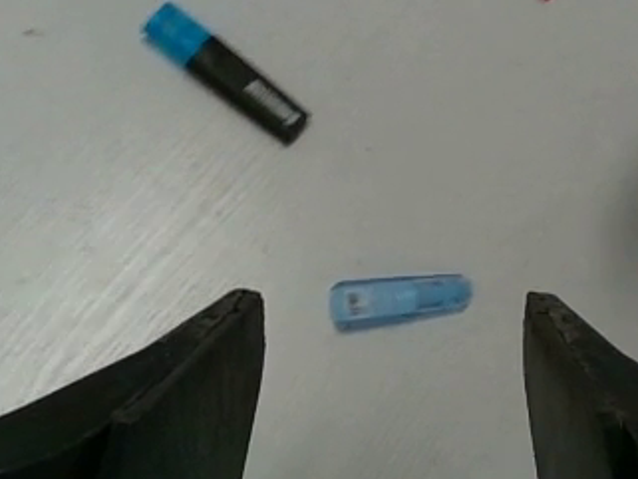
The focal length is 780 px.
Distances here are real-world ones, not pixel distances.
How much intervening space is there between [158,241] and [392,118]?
0.161 metres

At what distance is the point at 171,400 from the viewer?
0.100 meters

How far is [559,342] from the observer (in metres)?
0.108

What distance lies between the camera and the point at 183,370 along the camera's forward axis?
0.105 m

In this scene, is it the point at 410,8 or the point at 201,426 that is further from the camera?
the point at 410,8

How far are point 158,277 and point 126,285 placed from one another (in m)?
0.017

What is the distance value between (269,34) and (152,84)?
3.06 inches

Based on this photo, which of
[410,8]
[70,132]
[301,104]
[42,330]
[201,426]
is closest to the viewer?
[201,426]

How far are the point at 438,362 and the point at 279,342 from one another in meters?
0.093

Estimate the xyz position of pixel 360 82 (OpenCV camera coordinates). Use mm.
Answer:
(27, -98, 488)

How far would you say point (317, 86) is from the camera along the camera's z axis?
48.1cm

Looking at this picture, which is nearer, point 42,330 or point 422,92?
point 42,330

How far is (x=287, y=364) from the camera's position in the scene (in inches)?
17.17

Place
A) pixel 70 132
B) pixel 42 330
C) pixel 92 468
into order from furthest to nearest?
pixel 70 132 > pixel 42 330 > pixel 92 468

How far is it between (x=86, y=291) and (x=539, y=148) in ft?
0.951

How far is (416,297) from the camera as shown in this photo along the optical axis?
0.448m

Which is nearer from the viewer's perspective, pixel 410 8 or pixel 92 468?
pixel 92 468

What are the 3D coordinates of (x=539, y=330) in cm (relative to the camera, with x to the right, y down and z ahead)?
(3.5, 1.5, 12.2)

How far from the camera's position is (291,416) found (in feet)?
1.409

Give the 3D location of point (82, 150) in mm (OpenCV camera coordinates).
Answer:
(-127, -49, 443)

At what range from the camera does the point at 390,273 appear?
46.1 centimetres

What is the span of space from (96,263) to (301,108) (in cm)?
14.4

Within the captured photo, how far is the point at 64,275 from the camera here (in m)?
0.425
